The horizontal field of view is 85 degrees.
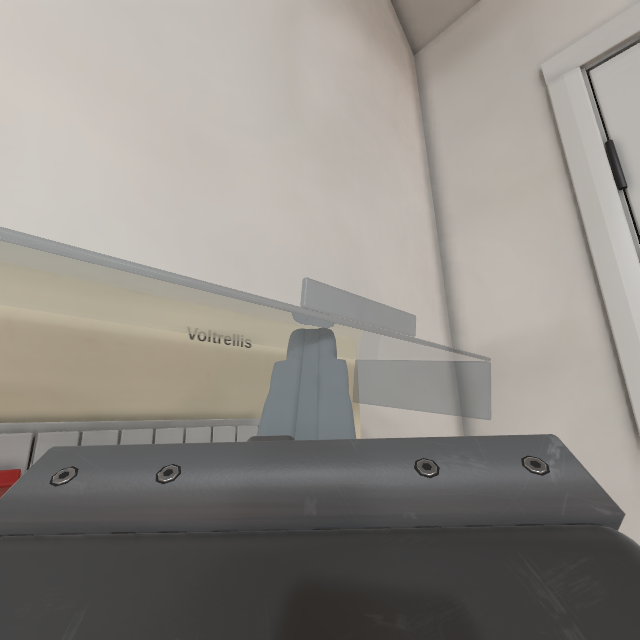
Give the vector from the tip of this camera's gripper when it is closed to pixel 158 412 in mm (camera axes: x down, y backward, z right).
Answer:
(45, -52, -97)

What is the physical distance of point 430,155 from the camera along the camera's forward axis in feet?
2.69

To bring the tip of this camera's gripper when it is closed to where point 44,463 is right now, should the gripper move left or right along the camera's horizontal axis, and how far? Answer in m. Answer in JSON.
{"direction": "left", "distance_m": 0.054}

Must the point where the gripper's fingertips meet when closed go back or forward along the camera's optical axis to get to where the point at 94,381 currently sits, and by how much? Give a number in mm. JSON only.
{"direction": "forward", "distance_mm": 32}

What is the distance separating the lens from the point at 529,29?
2.300ft

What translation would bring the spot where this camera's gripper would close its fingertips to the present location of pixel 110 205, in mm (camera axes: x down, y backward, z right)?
(-110, -131, -175)

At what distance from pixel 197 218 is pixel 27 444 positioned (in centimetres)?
24.9

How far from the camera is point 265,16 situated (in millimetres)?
502

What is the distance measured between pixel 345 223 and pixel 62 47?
0.36m

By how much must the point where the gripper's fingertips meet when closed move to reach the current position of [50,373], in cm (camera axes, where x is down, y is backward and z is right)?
(1.5, -1.9, -13.8)

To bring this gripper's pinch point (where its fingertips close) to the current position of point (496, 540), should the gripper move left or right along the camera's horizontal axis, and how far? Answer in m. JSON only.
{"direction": "right", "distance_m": 0.030}

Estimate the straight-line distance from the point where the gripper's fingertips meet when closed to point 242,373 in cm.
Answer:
11.7

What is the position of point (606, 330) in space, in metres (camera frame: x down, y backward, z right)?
(0.016, -0.529, 0.437)

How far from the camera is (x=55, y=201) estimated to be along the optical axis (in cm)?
26.6

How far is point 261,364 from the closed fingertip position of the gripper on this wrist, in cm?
12.3

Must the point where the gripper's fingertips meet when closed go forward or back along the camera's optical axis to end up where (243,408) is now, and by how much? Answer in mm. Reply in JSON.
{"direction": "forward", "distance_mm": 93}

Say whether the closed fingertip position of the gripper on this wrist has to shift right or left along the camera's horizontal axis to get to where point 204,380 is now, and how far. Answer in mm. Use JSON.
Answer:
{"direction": "left", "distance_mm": 77}

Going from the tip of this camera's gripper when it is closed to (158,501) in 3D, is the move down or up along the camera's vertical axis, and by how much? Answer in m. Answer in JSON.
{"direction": "down", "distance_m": 0.020}

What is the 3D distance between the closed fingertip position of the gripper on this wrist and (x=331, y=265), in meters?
0.33

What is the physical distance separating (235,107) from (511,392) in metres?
0.61
